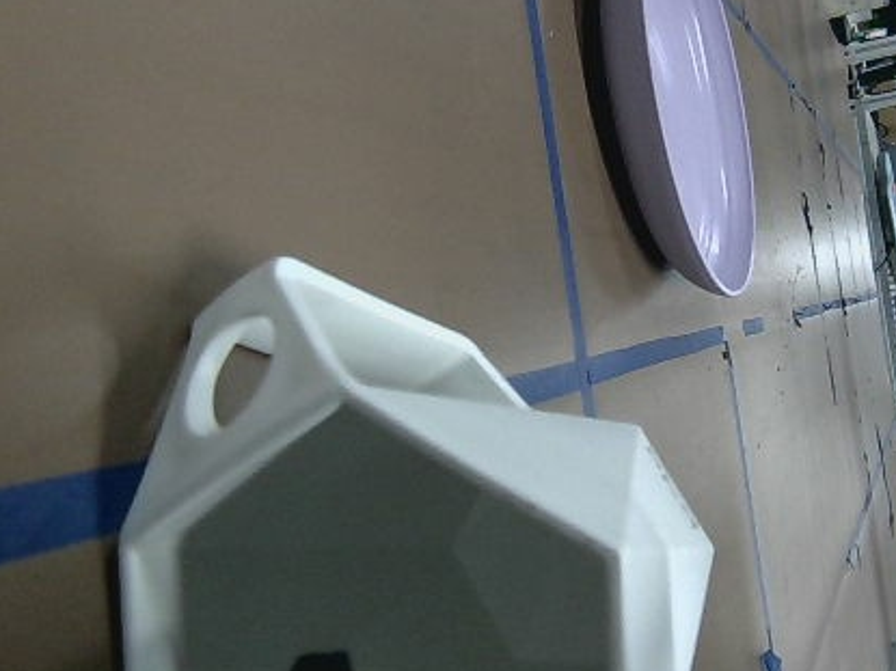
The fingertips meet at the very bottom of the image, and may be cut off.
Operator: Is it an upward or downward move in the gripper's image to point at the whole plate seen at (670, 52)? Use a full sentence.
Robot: To point right at the whole plate, the image-frame shift for the gripper is up.
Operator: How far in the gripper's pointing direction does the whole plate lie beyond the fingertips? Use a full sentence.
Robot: For the fingertips to be even with the whole plate, the arm must advance 366 mm.
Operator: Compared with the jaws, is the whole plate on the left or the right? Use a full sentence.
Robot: Relative to the gripper, the whole plate is on the right.
